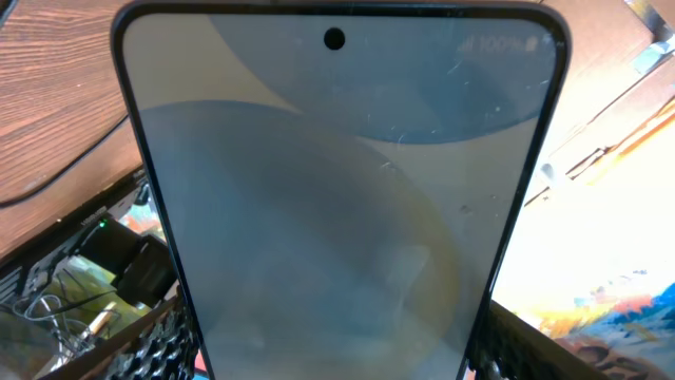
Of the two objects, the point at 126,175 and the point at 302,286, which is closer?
the point at 302,286

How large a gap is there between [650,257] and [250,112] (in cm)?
142.7

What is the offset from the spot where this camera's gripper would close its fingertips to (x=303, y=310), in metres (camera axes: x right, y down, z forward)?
(-0.008, -0.002, -0.005)

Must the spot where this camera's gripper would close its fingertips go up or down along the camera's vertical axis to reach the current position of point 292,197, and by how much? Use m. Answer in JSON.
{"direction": "up", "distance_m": 0.032}

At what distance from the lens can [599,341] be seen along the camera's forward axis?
126.0 cm

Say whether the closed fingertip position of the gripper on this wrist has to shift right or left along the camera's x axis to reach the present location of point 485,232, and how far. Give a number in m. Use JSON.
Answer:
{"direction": "right", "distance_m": 0.033}

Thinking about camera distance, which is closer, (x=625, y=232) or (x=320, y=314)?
(x=320, y=314)

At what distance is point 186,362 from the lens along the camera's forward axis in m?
0.086

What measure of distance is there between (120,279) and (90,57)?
0.857 feet

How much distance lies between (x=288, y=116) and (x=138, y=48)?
0.029 m

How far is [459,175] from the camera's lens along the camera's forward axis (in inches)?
2.75

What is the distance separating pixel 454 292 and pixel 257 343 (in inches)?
2.21

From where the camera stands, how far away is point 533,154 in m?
0.066

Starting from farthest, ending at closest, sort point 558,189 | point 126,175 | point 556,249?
point 556,249
point 558,189
point 126,175

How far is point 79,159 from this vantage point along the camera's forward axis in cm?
38.6

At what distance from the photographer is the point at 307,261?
82 mm

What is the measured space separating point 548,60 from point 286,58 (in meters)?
0.046

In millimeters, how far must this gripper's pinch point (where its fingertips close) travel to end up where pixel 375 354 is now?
17

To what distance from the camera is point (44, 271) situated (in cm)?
42.6

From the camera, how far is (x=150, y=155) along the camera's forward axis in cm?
7.0

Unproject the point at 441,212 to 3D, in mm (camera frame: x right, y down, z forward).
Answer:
(22, 5, 74)

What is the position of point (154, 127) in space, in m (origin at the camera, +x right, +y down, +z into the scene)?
(-0.036, -0.013, 0.068)

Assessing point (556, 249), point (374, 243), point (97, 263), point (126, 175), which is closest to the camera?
point (374, 243)

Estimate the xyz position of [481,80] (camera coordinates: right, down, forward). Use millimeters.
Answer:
(26, -20, 61)

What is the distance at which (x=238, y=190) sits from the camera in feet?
0.242

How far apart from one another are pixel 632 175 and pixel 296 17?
1.190 m

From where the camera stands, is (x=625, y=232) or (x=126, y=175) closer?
(x=126, y=175)
